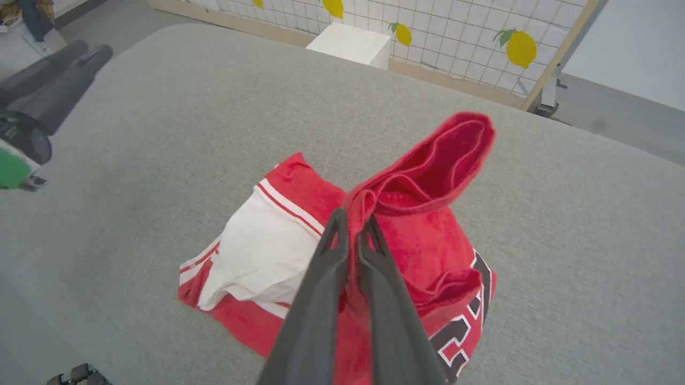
The direct distance between the white sleeve at x=257, y=257 and the point at x=253, y=117 works out to 0.207 metres.
Seen from the camera, the point at x=274, y=277 lies at a depth of 0.220 metres.
Measured from the camera, the point at x=630, y=321 is 0.219 metres away.
